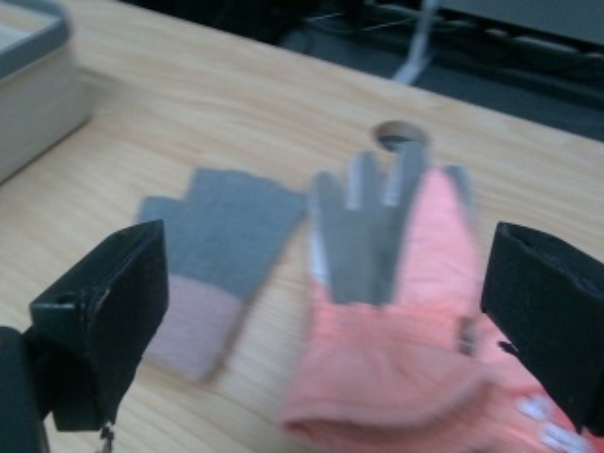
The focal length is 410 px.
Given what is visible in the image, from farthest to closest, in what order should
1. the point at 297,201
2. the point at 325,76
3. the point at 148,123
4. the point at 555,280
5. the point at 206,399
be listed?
the point at 325,76 > the point at 148,123 > the point at 297,201 > the point at 206,399 > the point at 555,280

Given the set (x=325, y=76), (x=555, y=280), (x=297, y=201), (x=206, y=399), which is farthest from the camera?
(x=325, y=76)

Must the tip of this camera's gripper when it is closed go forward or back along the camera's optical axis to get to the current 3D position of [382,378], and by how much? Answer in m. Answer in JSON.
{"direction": "forward", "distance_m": 0.066}

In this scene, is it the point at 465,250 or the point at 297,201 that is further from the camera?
the point at 297,201

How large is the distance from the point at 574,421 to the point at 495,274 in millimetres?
31

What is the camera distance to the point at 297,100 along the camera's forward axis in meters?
0.397

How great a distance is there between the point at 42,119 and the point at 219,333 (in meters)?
0.231

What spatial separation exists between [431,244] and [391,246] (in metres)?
0.021

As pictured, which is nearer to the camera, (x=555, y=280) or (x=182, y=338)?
(x=555, y=280)

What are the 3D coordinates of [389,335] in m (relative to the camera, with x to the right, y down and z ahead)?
(0.041, 0.052, 0.196)

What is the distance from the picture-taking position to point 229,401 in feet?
0.705

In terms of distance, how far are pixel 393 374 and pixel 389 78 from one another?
155.1cm

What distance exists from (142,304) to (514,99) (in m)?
1.735

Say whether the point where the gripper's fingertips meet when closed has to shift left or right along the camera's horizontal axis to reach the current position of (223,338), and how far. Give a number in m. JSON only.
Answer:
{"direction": "left", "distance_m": 0.047}

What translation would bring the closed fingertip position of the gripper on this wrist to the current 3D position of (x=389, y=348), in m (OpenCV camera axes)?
(0.036, 0.050, 0.078)

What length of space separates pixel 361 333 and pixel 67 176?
0.259m

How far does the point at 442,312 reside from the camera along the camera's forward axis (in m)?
0.210

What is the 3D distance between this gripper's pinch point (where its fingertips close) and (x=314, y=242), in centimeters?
14.1

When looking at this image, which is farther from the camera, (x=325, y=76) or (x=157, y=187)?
(x=325, y=76)

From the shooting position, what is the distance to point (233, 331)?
24.0 centimetres

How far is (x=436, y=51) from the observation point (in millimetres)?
1721

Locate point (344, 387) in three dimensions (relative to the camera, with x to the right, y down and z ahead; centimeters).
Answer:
(1.8, 6.9, 17.7)

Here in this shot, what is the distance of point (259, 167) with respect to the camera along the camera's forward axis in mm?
333

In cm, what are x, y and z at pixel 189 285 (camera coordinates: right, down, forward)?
(-6.7, 3.5, 24.0)

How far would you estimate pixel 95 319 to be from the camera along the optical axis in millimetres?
62

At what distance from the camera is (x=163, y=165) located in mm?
329

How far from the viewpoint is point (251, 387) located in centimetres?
22.0
